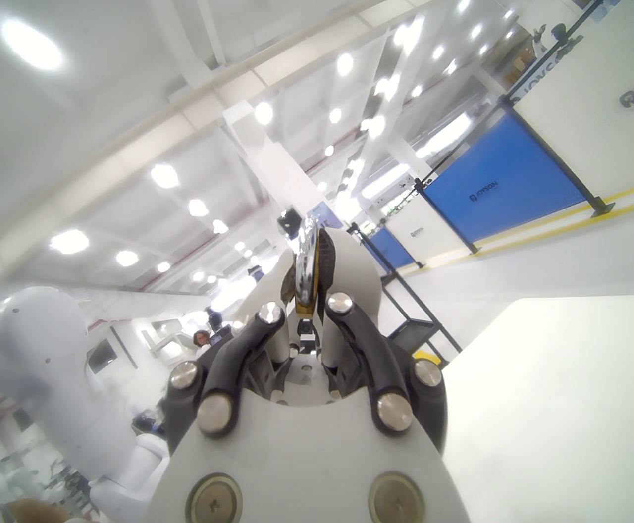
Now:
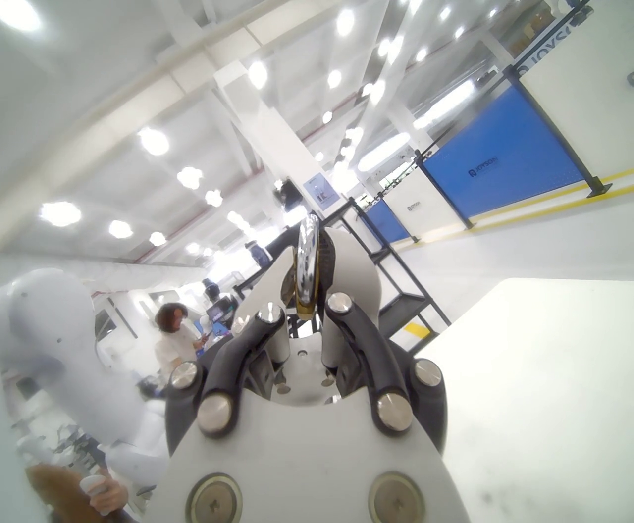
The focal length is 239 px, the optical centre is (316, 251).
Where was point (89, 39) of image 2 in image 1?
[107, 79]
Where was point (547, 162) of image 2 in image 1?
[546, 185]
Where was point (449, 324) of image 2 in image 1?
[459, 350]
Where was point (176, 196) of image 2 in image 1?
[183, 225]
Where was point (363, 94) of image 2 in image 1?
[362, 128]
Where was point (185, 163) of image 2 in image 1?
[193, 195]
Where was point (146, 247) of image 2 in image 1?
[151, 275]
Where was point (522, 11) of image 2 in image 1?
[511, 47]
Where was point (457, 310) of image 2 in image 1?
[467, 336]
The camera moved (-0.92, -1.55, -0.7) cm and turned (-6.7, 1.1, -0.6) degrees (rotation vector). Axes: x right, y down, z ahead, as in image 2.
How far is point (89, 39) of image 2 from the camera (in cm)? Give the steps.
Same point in image 1: (107, 79)
Lens distortion: too large to triangulate
Depth by eye ≈ 210.4 cm
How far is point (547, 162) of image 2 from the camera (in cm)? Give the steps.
Same point in image 1: (546, 185)
Lens distortion: too large to triangulate
Depth by eye ≈ 185.1 cm
